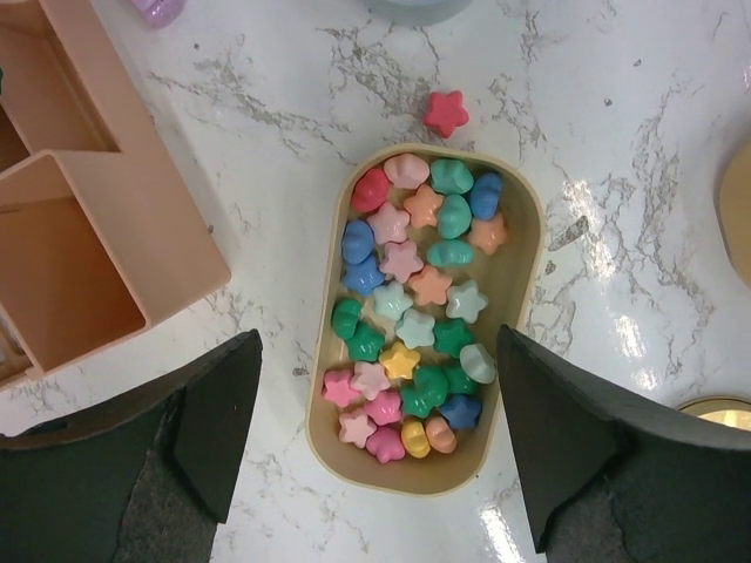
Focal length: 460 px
Can you tell me the distance from the gripper's fingers to the tan oval tray located at 505,275?
Answer:
About 12.7cm straight-line.
